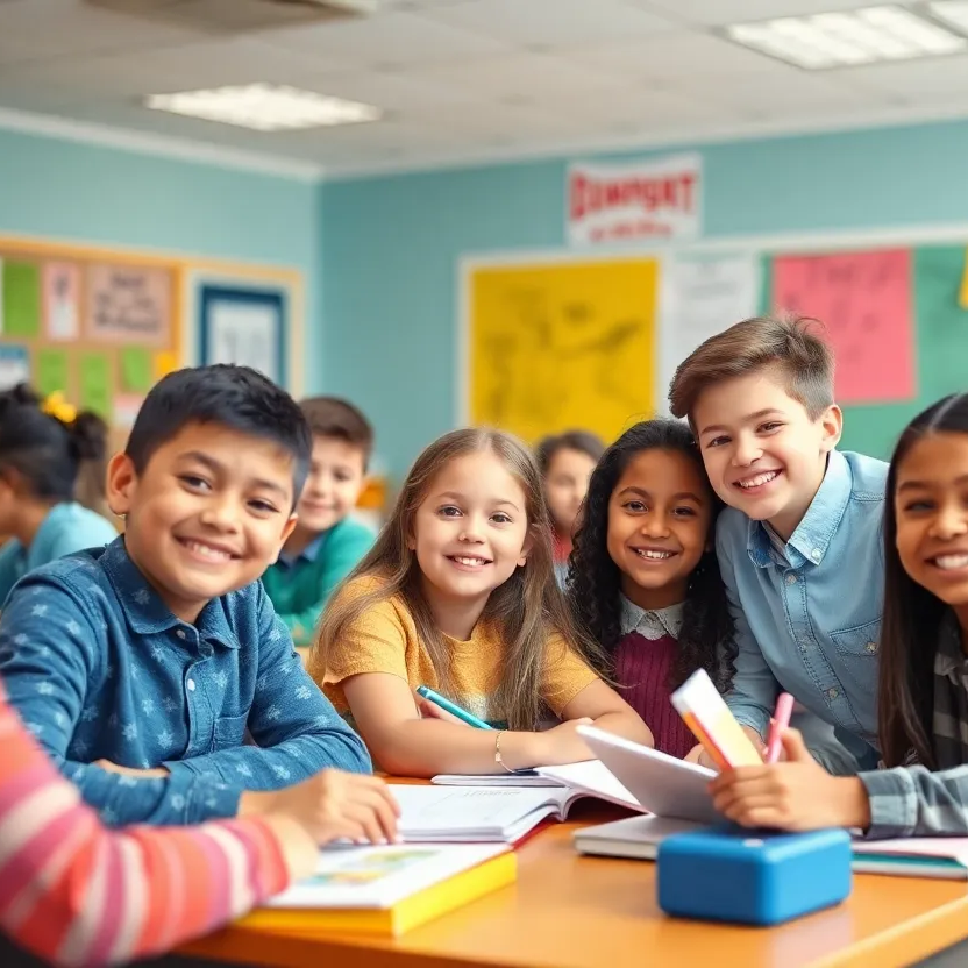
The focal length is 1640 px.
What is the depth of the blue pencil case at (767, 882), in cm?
116.4
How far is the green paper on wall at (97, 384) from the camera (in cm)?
618.8
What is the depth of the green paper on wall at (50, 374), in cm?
603.5
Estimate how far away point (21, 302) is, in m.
5.926
